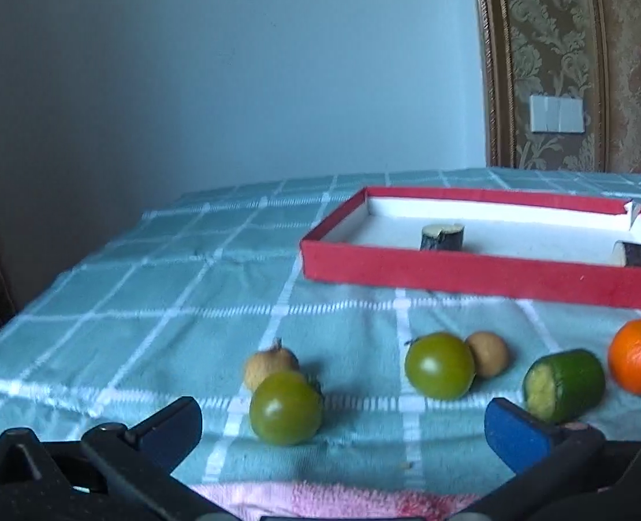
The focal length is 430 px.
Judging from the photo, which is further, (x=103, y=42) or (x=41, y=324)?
(x=103, y=42)

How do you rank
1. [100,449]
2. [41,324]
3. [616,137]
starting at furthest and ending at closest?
1. [616,137]
2. [41,324]
3. [100,449]

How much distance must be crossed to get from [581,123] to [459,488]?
1.08 m

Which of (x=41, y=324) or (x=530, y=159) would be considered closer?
(x=41, y=324)

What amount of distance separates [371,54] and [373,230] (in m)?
0.62

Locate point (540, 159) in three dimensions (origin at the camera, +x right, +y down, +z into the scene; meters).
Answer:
(0.536, -0.260, 0.943)

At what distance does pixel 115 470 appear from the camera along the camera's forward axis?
71 millimetres

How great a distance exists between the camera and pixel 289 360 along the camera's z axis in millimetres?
221

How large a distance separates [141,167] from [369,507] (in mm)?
921

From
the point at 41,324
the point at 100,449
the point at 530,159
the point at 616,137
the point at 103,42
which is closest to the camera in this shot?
the point at 100,449

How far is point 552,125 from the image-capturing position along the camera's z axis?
913 mm

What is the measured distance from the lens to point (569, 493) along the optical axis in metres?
0.07

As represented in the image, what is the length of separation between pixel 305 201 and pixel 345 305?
32.4cm

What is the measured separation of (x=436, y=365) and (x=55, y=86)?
1.00 metres

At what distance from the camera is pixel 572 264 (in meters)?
0.26

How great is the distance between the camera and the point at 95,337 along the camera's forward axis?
0.997 feet

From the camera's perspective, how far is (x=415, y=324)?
0.28 meters

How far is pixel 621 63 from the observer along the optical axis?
938 millimetres

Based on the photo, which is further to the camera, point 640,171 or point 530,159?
point 640,171

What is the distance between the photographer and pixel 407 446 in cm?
17.7

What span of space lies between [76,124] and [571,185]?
1.00m

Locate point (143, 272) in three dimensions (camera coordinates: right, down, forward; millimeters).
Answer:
(-184, 10, 422)

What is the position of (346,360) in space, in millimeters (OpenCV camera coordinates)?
(15, 59, 248)
